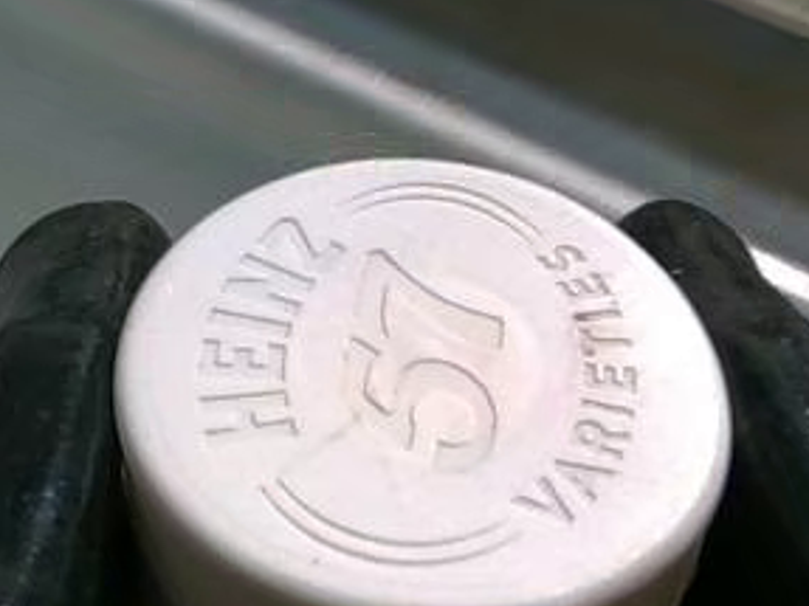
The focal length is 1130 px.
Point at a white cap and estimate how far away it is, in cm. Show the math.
Position in the image: (427, 415)
Opposite edges: (138, 521), (725, 412)
Size in pixels = sqrt((725 - 138)^2 + (521 - 412)^2) = 597 px
Actual size ≈ 3.5 cm
Depth = focal length * actual size / size in pixels = 1130 * 3.5 / 597 = 6.6 cm
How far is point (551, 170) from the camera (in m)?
0.174
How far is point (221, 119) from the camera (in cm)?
19.6
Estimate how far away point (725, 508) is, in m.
0.067
